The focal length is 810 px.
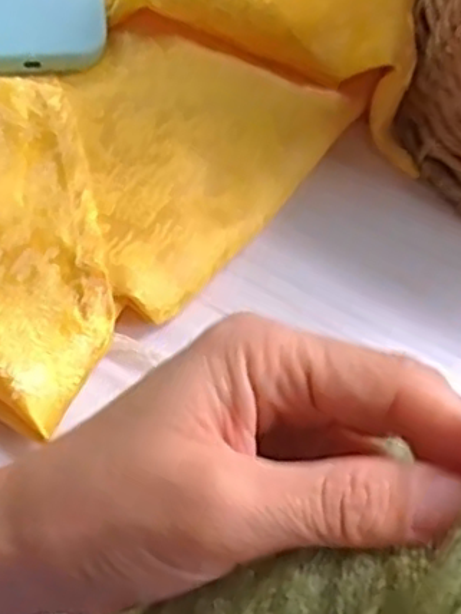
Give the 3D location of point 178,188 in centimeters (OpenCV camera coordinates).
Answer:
(-2.2, -4.6, 34.1)

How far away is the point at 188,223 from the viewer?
33.5cm

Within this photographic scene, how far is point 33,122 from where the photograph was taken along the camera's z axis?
353 millimetres

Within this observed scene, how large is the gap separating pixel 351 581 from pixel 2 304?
0.603ft

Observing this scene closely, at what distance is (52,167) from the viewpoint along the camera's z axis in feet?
1.130

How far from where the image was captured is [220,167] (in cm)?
34.7

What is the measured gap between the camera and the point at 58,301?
31.1cm

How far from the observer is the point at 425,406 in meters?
0.178

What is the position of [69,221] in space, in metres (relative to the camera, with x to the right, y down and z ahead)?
(-0.065, -0.033, 0.329)

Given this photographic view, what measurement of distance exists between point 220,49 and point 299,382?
23.2 centimetres

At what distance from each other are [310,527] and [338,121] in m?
0.239

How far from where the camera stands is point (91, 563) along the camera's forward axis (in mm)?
173

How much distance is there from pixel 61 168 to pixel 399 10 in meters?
0.151

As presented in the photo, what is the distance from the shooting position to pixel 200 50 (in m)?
0.373

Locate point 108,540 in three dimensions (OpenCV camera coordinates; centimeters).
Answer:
(-2.7, 5.1, 17.1)

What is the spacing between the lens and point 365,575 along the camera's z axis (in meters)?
0.177
